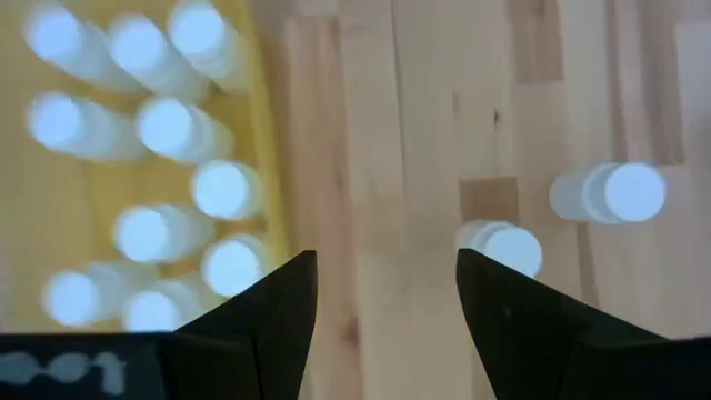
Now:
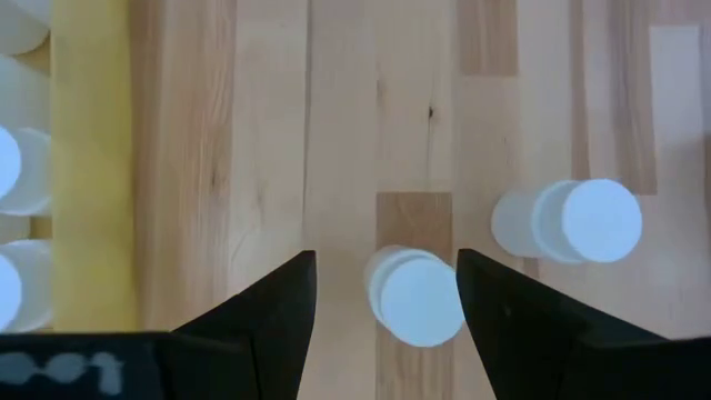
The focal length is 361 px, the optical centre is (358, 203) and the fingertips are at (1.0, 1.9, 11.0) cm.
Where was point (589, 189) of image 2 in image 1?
[623, 174]
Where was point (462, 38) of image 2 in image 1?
[517, 54]
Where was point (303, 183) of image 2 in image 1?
[403, 179]
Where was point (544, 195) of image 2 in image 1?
[591, 176]
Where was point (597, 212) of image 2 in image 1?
[630, 189]
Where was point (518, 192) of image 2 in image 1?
[569, 173]
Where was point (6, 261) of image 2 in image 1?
[244, 247]
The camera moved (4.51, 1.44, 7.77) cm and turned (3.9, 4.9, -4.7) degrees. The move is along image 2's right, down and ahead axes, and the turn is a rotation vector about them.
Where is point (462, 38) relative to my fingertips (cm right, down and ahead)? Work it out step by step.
Match in image 1: (517, 54)
Lens distortion: small
Without the rotation = (517, 54) rotated by (-3.9, -4.9, 4.7) degrees = (488, 98)
Disparity in y = 98 - 38 = 60 px
Pixels from centre = 98 - 203 = -105 px
Depth = (focal length × move down - pixels from centre × move ahead) / disparity = (361 × 1.44 - (-105) × 7.77) / 60 = (519.84 - (-815.85)) / 60 = 1335.69 / 60 = 22.3 cm
Right of the camera = (x - centre x) × depth / focal length = (462 - 358) × 22.3 / 361 = 6.4 cm
Down from the camera = (y - centre y) × depth / focal length = (38 - 203) × 22.3 / 361 = -10.2 cm
From the fingertips = (right, down, depth) - fingertips = (6.4, -10.2, 22.3) - (1.0, 1.9, 11.0) = (5.4, -12.1, 11.3) cm
Between the fingers? no
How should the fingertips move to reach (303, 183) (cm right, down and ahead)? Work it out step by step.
Match in image 1: (403, 179)
Lens distortion: small
Without the rotation = (403, 179) rotated by (-3.9, -4.9, 4.7) degrees = (373, 206)
Disparity in x = 373 - 303 = 70 px
Pixels from centre = 373 - 358 = 15 px
Depth = (focal length × move right - pixels from centre × move ahead) / disparity = (361 × 4.51 - 15 × 7.77) / 70 = (1628.11 - 116.55) / 70 = 1511.56 / 70 = 21.6 cm
Right of the camera = (x - centre x) × depth / focal length = (303 - 358) × 21.6 / 361 = -3.3 cm
Down from the camera = (y - centre y) × depth / focal length = (183 - 203) × 21.6 / 361 = -1.2 cm
From the fingertips = (right, down, depth) - fingertips = (-3.3, -1.2, 21.6) - (1.0, 1.9, 11.0) = (-4.3, -3.1, 10.6) cm
Between the fingers? no
